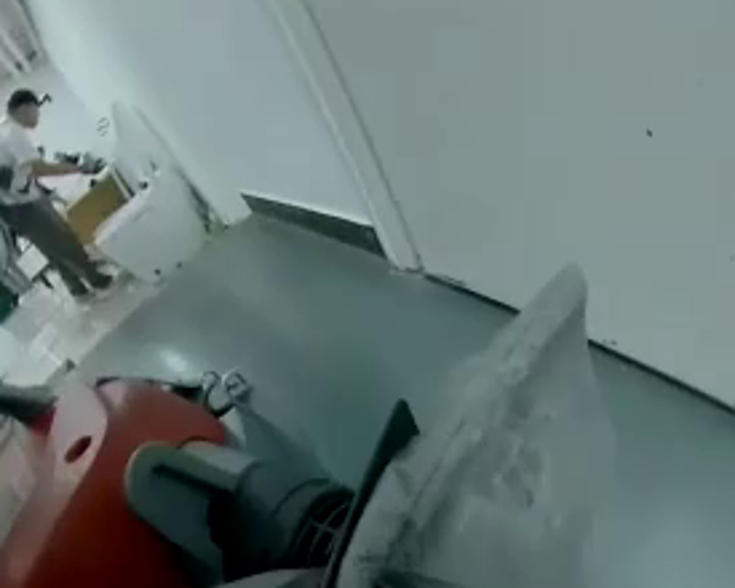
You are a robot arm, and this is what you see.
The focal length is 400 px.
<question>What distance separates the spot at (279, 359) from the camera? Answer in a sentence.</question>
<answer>The spot at (279, 359) appears at a camera distance of 0.821 m.</answer>
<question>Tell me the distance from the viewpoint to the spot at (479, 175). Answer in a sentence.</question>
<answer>The camera depth at the spot at (479, 175) is 0.522 m.</answer>
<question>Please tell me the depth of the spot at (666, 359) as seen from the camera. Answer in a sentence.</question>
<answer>Seen from the camera, the spot at (666, 359) lies at a depth of 0.437 m.</answer>
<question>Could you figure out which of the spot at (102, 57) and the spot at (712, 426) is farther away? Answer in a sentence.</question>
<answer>Checking the spot at (102, 57) against the spot at (712, 426), the farther from the camera turns out to be the spot at (102, 57).</answer>
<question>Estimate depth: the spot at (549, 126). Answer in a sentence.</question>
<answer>The z-distance from the camera to the spot at (549, 126) is 0.392 m.</answer>
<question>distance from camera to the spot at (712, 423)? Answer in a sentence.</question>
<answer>The depth of the spot at (712, 423) is 0.386 m.</answer>
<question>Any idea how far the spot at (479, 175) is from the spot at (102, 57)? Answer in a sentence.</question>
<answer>The distance separating the spot at (479, 175) and the spot at (102, 57) is roughly 2.316 m.</answer>
